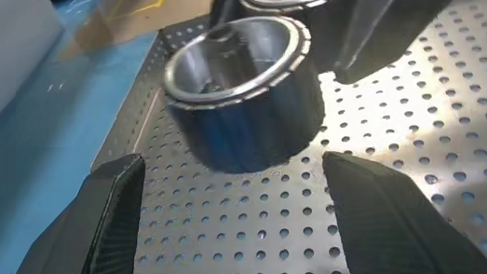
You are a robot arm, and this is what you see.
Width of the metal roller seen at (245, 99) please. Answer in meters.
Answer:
0.037
